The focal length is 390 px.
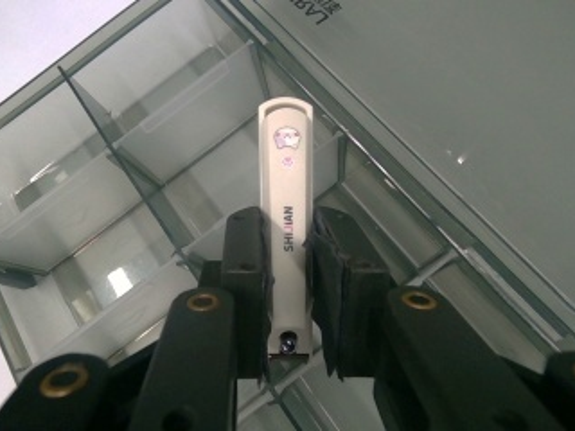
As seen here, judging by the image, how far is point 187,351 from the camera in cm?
5.5

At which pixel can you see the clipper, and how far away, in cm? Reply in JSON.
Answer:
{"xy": [286, 151], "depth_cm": 9.0}

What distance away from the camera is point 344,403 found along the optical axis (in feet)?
0.46

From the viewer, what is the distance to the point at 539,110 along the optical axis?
0.16 metres

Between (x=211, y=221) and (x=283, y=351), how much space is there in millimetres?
83

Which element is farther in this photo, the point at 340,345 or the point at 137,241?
the point at 137,241

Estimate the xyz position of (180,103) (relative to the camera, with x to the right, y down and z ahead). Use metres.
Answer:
(-0.038, -0.040, 0.137)

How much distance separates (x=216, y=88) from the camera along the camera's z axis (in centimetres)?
14.4

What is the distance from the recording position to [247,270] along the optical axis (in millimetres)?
74

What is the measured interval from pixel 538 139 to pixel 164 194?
15.1cm

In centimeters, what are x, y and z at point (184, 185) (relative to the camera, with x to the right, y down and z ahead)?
(-4.6, -1.3, 17.0)

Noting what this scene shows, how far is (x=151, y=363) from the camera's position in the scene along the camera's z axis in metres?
0.05

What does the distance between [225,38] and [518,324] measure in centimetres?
16.5

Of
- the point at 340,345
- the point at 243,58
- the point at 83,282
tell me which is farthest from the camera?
the point at 83,282

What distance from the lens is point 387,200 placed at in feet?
0.52

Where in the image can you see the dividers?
[142, 178]

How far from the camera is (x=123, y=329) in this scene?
13.5 cm

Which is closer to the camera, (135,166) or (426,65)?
(135,166)

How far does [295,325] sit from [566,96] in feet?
0.47
